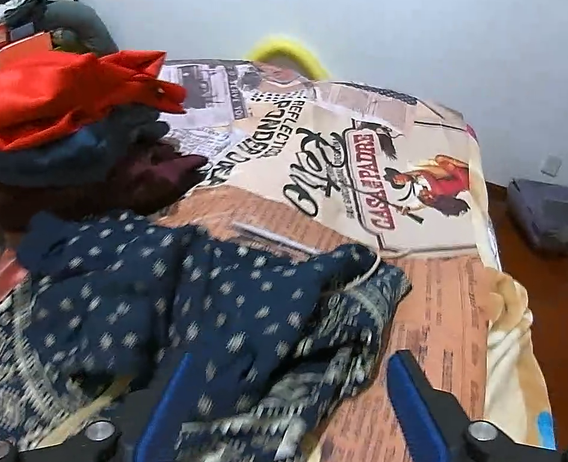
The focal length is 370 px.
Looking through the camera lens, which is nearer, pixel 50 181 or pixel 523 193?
pixel 50 181

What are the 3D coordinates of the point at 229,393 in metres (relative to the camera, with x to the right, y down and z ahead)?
(-0.037, 0.107, 0.229)

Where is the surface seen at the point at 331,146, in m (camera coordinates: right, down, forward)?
(0.087, -0.156, 0.666)

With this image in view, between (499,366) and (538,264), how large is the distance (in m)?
1.198

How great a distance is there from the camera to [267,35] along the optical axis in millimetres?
1412

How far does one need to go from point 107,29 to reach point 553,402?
7.570 feet

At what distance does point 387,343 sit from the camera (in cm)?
30.0

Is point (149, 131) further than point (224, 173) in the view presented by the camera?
No

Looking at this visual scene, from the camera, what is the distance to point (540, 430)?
255 mm

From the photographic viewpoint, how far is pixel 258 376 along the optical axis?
9.26 inches

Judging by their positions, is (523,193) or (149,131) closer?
(149,131)

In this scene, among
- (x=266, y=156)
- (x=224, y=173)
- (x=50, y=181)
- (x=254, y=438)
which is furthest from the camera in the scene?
(x=266, y=156)

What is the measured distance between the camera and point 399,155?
2.167 ft

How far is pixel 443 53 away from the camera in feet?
4.107

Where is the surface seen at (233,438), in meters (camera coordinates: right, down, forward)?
(-0.032, 0.130, 0.207)

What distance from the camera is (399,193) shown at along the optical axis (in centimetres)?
59.1

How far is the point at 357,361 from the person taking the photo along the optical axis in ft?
0.850

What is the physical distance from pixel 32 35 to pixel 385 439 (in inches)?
71.67

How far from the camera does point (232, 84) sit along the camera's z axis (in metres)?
0.780

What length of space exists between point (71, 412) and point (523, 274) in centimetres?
140.9

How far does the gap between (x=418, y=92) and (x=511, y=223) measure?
682mm

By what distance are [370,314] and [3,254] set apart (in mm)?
496

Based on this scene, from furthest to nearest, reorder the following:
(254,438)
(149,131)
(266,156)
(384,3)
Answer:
(384,3), (266,156), (149,131), (254,438)
